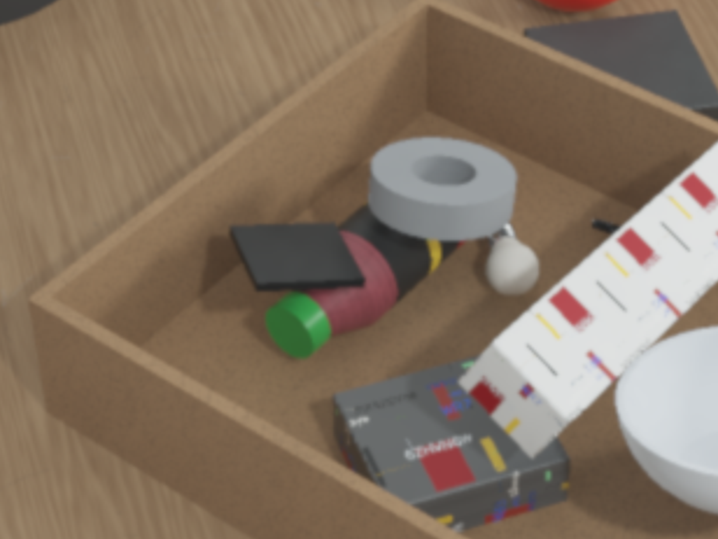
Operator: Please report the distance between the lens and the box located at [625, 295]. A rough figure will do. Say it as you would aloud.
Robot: Ninety-two centimetres.
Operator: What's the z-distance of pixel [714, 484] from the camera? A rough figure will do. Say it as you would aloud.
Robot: Eighty-four centimetres.
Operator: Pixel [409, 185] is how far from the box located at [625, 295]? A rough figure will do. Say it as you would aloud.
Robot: Thirteen centimetres.
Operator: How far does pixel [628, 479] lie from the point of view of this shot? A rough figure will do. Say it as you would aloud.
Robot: Ninety-seven centimetres.
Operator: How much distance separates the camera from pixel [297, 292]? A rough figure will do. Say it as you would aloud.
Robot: One hundred one centimetres.
